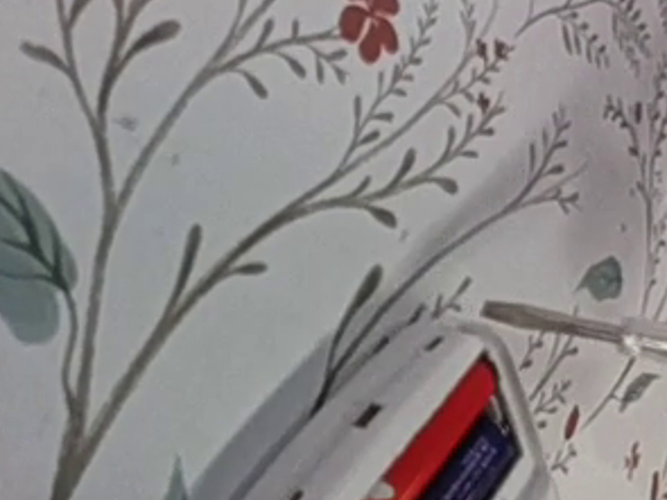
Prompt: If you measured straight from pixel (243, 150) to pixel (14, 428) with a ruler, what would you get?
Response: approximately 4.3 cm

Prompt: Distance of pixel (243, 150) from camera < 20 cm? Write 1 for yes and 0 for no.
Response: 1

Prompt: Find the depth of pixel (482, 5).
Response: approximately 13.6 cm

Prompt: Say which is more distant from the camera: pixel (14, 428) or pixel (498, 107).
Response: pixel (498, 107)

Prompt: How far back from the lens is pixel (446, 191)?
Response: approximately 12.6 cm

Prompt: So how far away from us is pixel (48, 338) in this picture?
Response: approximately 7.5 cm

